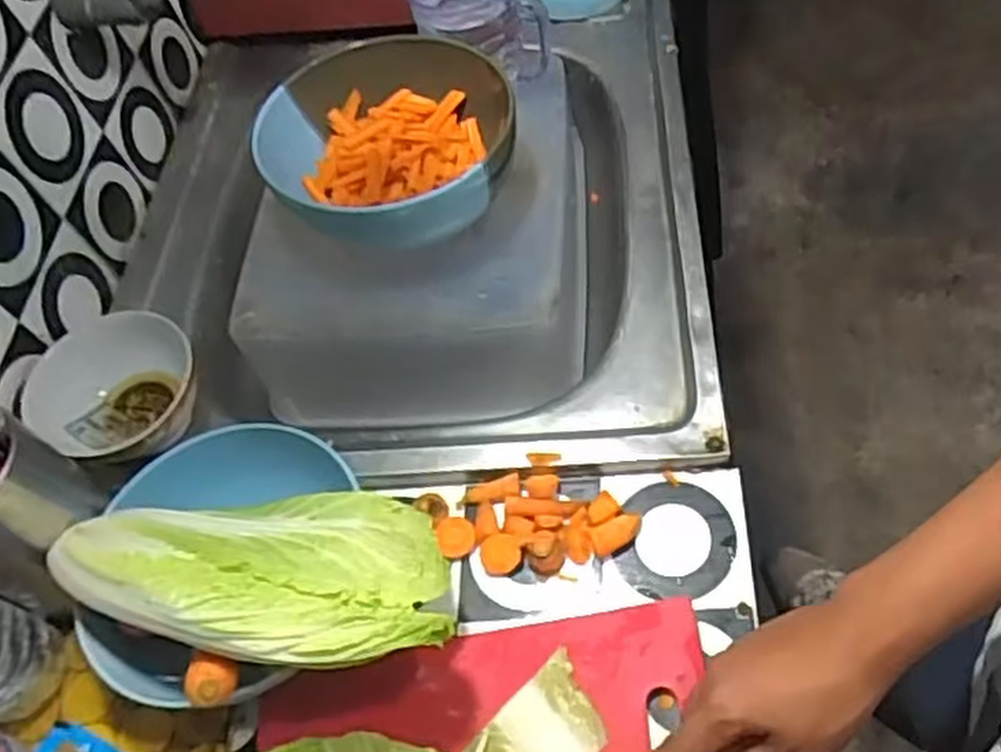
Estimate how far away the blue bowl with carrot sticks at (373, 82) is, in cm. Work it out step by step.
Opposite edges: (251, 137), (515, 137)
Physical size ≈ 22.1 cm
Size in the image = 515 - 251 = 264 px
Focal length ≈ 850 px
Distance = focal length · physical size / size in the image = 850 · 22.1 / 264 = 71.2 cm
